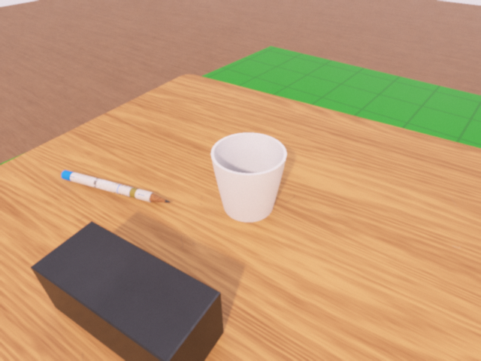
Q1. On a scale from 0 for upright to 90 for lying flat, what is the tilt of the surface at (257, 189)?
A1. ~8 degrees

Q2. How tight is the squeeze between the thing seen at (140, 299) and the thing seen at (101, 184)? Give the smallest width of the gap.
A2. ~65 mm

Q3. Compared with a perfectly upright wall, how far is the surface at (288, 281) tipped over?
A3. ~90 degrees

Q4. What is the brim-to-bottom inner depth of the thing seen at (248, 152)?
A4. ~50 mm

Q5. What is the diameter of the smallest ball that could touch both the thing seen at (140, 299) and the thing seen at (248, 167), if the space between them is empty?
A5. ~78 mm

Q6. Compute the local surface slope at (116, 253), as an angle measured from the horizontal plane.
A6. ~0 degrees

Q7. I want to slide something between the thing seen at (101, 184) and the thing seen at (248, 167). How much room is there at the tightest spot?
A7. ~44 mm

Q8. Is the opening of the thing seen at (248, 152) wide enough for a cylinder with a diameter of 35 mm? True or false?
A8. true

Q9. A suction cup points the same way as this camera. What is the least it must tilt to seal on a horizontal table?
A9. ~51 degrees

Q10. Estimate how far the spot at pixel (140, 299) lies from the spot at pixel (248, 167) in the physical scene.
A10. ~155 mm

